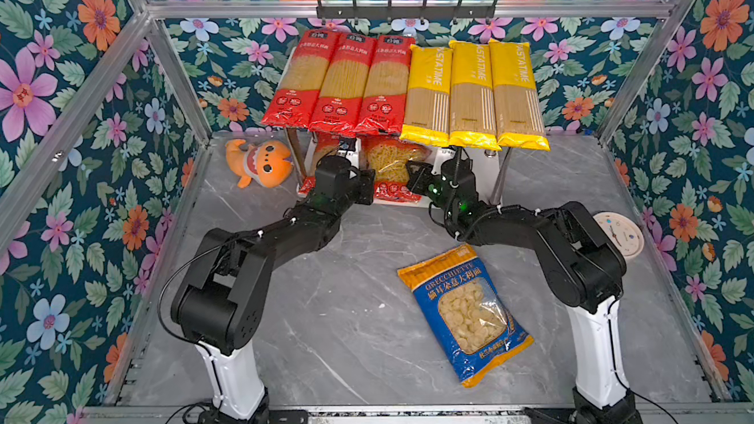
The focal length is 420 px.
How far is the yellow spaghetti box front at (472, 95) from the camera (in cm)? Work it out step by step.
Endpoints: (449, 95), (494, 95)
Real size ≈ 8.5 cm
Size in pixels = 494 - 449 = 45 px
Distance from the camera = focal length * real size / size in pixels = 420 * 8.5 / 45 = 79.3 cm
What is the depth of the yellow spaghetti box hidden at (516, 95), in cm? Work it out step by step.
Endpoints: (494, 97), (537, 93)
Real size ≈ 8.2 cm
Size in pixels = sqrt((537 - 494)^2 + (97 - 93)^2) = 43 px
Distance from the camera = focal length * real size / size in pixels = 420 * 8.2 / 43 = 80.1 cm
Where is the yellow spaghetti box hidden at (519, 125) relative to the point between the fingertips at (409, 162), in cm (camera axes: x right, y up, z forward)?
17.4, 5.6, -28.2
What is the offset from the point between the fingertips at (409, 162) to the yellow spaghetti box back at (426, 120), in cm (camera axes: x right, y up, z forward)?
1.4, 6.7, -26.4
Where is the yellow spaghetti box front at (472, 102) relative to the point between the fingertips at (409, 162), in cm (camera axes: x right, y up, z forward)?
10.1, 10.3, -23.9
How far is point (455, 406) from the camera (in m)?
0.790
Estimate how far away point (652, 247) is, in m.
1.049
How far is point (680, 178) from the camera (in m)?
0.965
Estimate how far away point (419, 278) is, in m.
0.908
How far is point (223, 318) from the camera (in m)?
0.491
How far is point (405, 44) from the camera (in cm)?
88.9
